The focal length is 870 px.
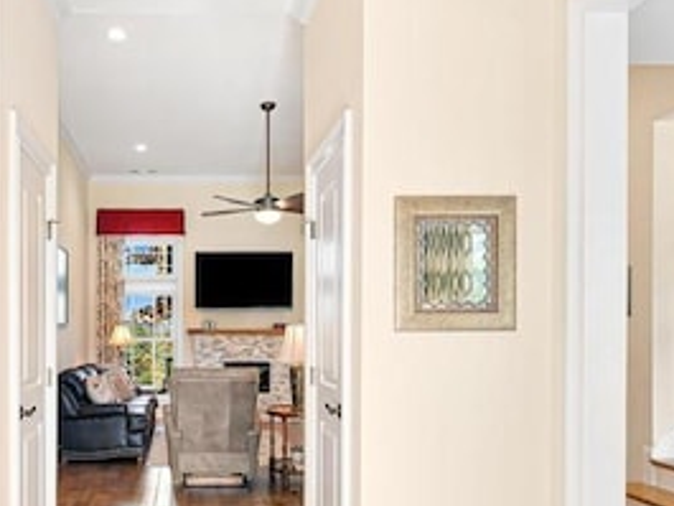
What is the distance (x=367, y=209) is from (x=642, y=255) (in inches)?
151

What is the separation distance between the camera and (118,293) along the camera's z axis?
10533 mm

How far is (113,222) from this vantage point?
1045 cm

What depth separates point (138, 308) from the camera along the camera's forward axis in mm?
10744

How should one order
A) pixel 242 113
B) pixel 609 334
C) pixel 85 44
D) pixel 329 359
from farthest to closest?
pixel 242 113 > pixel 85 44 > pixel 329 359 > pixel 609 334

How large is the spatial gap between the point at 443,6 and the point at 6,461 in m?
2.38

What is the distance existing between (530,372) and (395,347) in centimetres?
52

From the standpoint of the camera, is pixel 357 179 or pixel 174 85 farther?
pixel 174 85

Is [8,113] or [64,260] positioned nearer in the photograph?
[8,113]

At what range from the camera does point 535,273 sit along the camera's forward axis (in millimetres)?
3415

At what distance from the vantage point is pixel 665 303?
6666mm

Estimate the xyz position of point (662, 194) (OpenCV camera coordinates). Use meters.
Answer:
(2.28, -0.39, 6.71)

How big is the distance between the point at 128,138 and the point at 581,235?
6246 mm

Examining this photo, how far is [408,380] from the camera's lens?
3.30 meters

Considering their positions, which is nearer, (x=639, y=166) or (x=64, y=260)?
(x=639, y=166)

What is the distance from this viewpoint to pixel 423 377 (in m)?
3.31

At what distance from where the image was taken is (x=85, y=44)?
5.81 meters

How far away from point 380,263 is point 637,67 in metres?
3.85

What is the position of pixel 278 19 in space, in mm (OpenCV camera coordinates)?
(-379, -1398, 5473)

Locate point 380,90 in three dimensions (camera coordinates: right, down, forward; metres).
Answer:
(0.14, -0.59, 3.38)

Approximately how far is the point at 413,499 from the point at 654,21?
113 inches

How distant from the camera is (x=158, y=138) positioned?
867 centimetres

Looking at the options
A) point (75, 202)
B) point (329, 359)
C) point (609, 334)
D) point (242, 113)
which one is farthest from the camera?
point (75, 202)
